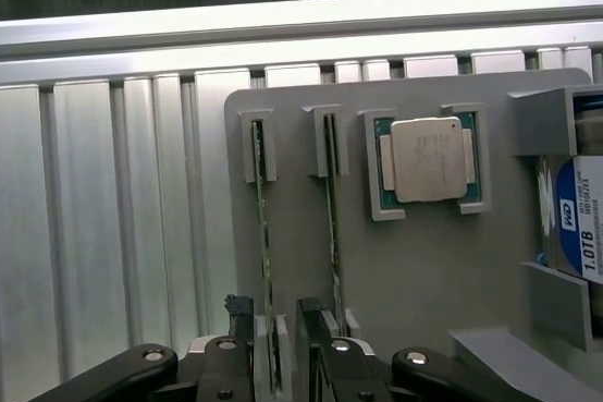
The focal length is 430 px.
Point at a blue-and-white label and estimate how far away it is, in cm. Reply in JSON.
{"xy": [576, 222], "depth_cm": 20.7}
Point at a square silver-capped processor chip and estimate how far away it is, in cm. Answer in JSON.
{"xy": [427, 159], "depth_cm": 22.2}
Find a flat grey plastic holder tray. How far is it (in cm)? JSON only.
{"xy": [418, 288], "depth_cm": 23.4}
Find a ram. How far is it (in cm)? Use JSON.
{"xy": [263, 234], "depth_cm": 21.8}
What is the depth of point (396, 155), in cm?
22.2
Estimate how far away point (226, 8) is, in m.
0.243
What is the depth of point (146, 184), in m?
0.239
